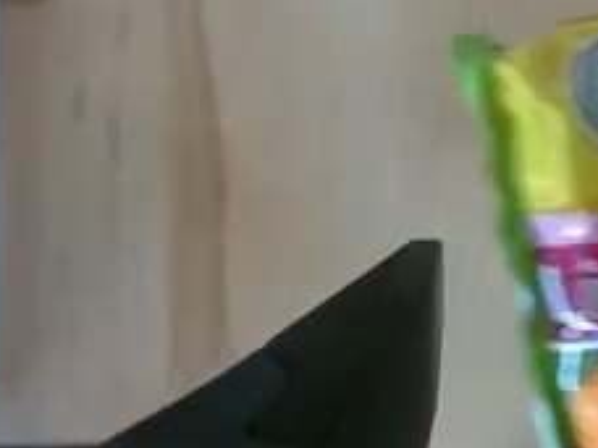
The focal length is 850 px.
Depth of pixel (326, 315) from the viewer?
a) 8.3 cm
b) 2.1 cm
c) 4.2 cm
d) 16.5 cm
a

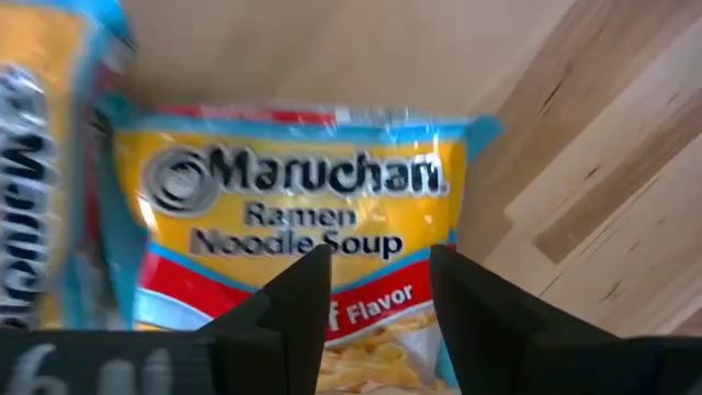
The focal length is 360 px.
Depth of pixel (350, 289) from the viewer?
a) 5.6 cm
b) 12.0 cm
b

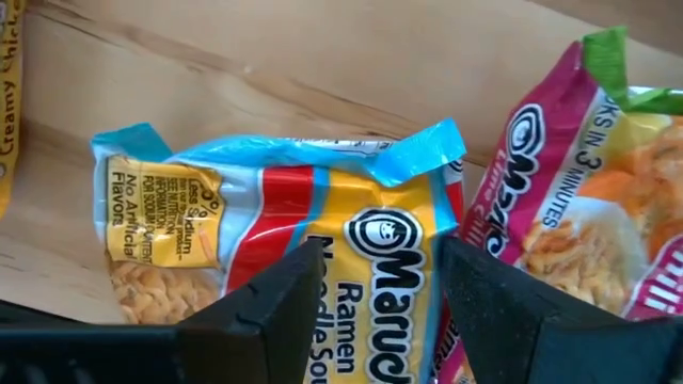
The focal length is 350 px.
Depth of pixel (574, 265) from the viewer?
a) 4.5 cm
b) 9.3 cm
b

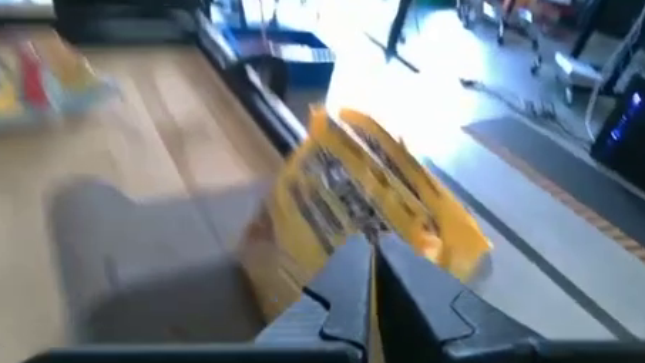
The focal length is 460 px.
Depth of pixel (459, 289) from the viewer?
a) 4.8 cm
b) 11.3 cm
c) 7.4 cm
c

